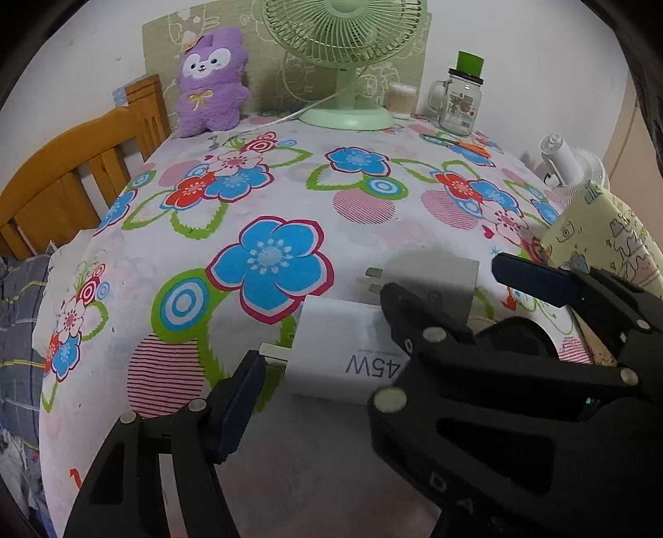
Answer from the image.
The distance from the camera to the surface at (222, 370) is 12.2 cm.
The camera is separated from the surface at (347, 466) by 9.8 cm.
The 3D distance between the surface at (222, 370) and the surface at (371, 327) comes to 8.2 cm.
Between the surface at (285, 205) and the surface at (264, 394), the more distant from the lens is the surface at (285, 205).
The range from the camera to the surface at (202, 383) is 11.6 cm.
